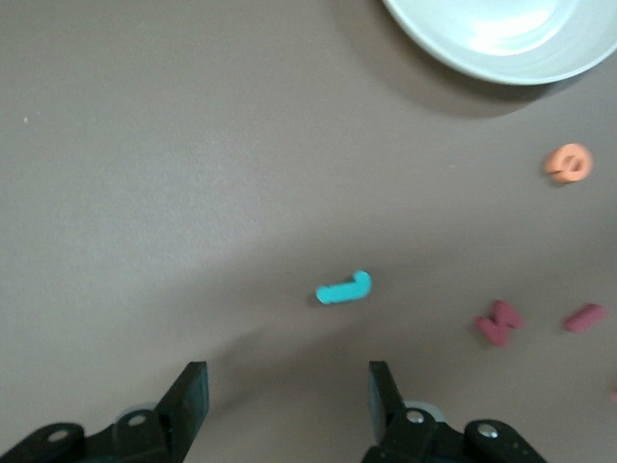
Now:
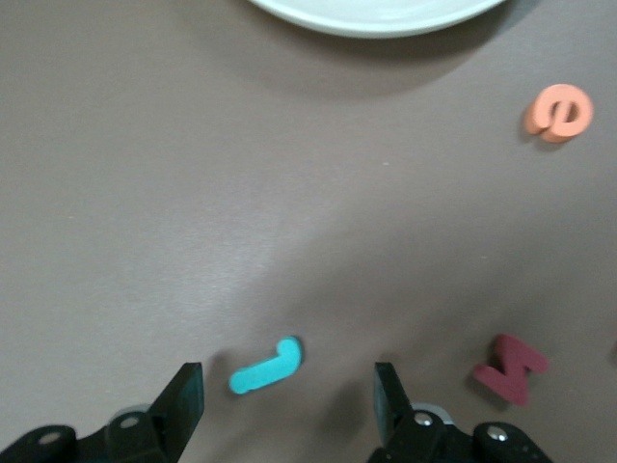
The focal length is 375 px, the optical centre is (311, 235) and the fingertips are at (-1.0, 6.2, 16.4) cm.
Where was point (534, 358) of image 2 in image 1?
[516, 318]
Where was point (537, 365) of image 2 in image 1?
[517, 323]
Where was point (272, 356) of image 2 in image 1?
[350, 281]
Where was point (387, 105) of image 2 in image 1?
[460, 125]
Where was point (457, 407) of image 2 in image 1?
[459, 341]
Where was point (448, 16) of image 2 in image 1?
[515, 79]
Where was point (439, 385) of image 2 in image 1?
[450, 325]
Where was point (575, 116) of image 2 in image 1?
[579, 168]
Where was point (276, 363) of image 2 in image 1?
[352, 286]
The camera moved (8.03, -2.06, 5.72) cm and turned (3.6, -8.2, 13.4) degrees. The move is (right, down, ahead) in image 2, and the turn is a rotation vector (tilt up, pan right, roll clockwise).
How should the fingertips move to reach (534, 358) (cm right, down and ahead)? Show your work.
In image 1: (516, 318)
Lens distortion: small
With the camera's turn undone = (516, 318) rotated by (-3.6, 8.2, -13.4) degrees = (614, 290)
Parallax in x = 614 - 534 = 80 px
Pixels from centre = 614 - 311 = 303 px
Depth = (focal length · move right - pixels from centre · move ahead) / parallax = (375 · 8.03 - 303 · 5.72) / 80 = (3011.25 - 1733.16) / 80 = 1278.09 / 80 = 16.0 cm
Right of the camera = (x - centre x) · depth / focal length = (534 - 311) · 16.0 / 375 = 9.5 cm
Down from the camera = (y - centre y) · depth / focal length = (358 - 235) · 16.0 / 375 = 5.2 cm
Offset = (right, down, depth) - fingertips = (9.5, 5.2, 16.0) - (-1.0, 6.2, 16.4) = (10.5, -1.0, -0.4) cm
Is that point where the fingertips would close? no
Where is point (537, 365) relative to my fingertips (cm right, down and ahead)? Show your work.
In image 1: (517, 323)
Lens distortion: small
With the camera's turn undone = (517, 323) rotated by (-3.6, 8.2, -13.4) degrees = (617, 295)
Parallax in x = 617 - 537 = 80 px
Pixels from centre = 617 - 311 = 306 px
Depth = (focal length · move right - pixels from centre · move ahead) / parallax = (375 · 8.03 - 306 · 5.72) / 80 = (3011.25 - 1750.32) / 80 = 1260.93 / 80 = 15.8 cm
Right of the camera = (x - centre x) · depth / focal length = (537 - 311) · 15.8 / 375 = 9.5 cm
Down from the camera = (y - centre y) · depth / focal length = (365 - 235) · 15.8 / 375 = 5.5 cm
Offset = (right, down, depth) - fingertips = (9.5, 5.5, 15.8) - (-1.0, 6.2, 16.4) = (10.5, -0.7, -0.6) cm
Is that point where the fingertips would close? no
